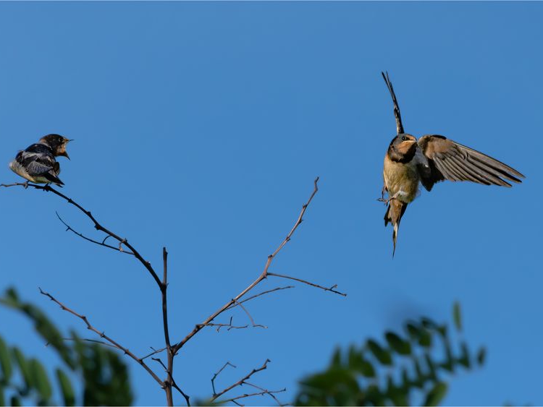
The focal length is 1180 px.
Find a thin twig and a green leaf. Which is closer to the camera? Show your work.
Thin twig: pixel (260, 277), depth ~ 136.2 cm
Green leaf: pixel (3, 357), depth ~ 97.8 cm
Compare the depths: 97.8 < 136.2
Answer: green leaf
